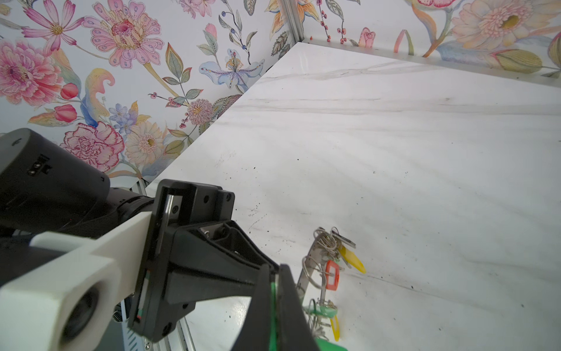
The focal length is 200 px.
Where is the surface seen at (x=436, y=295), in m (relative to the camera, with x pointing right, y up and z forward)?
(0.211, -0.156, 0.251)

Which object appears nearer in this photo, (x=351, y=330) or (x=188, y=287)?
(x=188, y=287)

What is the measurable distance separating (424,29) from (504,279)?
46.5 centimetres

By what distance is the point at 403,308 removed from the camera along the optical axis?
257mm

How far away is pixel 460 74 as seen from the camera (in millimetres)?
398

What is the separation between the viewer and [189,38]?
56.4 cm

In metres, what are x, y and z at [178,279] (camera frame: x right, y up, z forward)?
(-0.061, -0.070, 0.128)

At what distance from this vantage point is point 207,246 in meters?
0.131

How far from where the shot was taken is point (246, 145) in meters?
0.536

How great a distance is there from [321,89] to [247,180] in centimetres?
30.4

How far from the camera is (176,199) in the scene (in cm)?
15.0

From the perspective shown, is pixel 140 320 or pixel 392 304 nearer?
pixel 140 320

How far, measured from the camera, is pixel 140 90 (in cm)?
55.0

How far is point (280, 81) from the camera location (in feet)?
2.069

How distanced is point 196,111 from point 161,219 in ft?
1.941

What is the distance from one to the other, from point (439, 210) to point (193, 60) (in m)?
0.680

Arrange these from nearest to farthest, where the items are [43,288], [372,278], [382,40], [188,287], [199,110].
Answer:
[43,288], [188,287], [372,278], [382,40], [199,110]

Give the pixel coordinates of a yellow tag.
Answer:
[352, 258]
